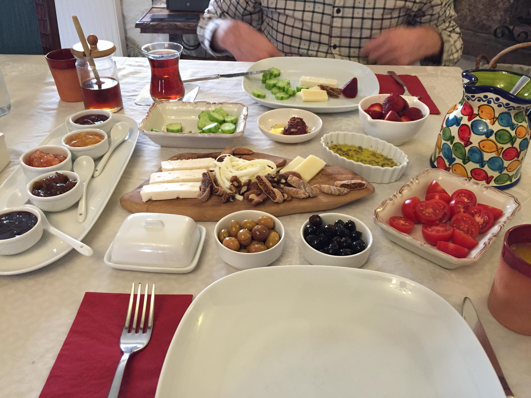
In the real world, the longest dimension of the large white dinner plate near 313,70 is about 29.0cm.
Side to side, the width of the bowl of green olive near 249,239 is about 8.3cm.
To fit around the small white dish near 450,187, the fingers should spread 12.7cm.
